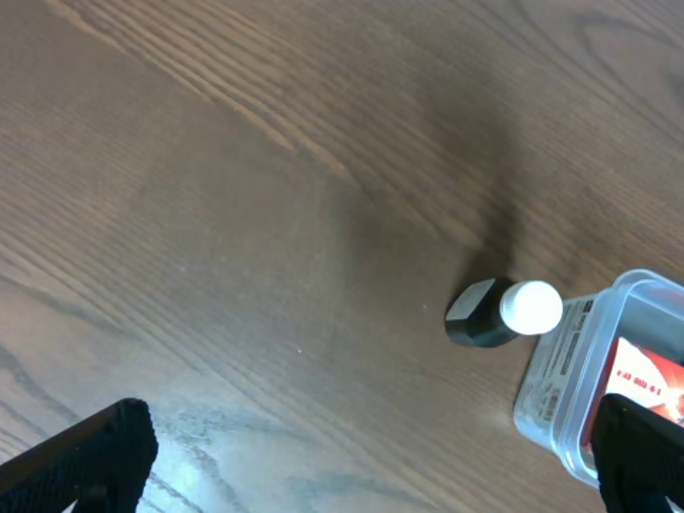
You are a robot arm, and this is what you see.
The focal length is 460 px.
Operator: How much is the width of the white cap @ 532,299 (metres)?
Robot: My estimate is 0.034 m.
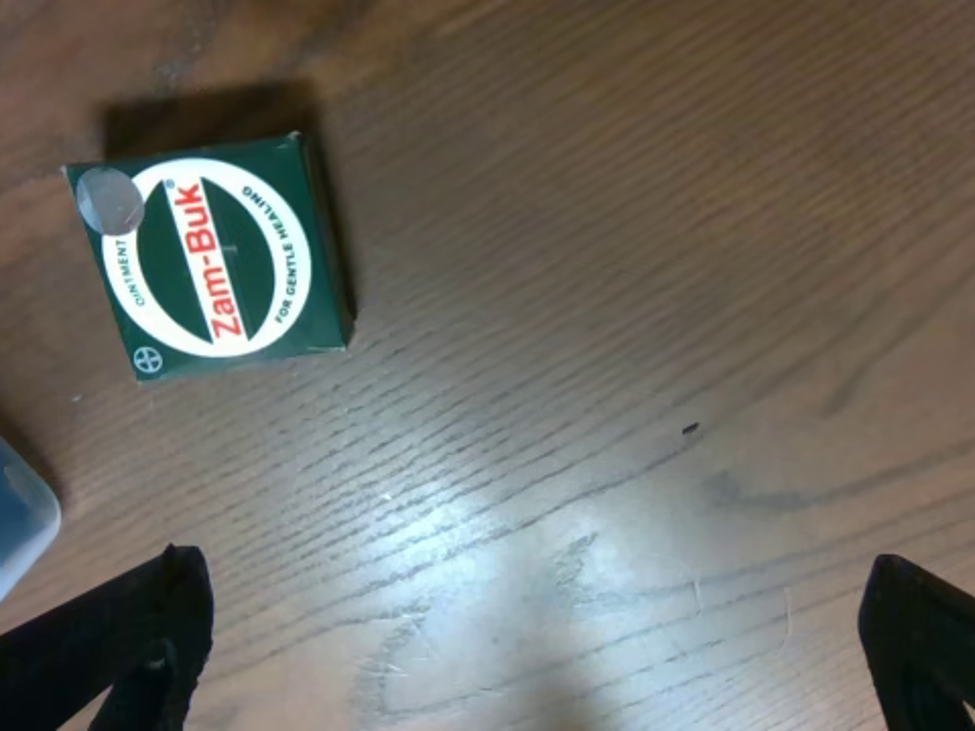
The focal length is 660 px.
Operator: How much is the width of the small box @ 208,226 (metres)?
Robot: My estimate is 0.062 m.
